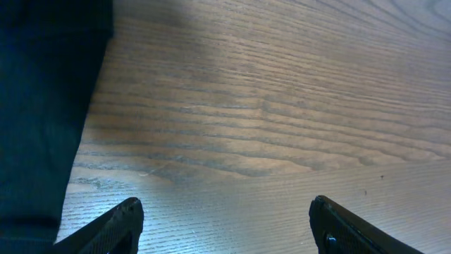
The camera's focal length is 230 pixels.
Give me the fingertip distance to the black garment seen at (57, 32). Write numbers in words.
Seven inches.
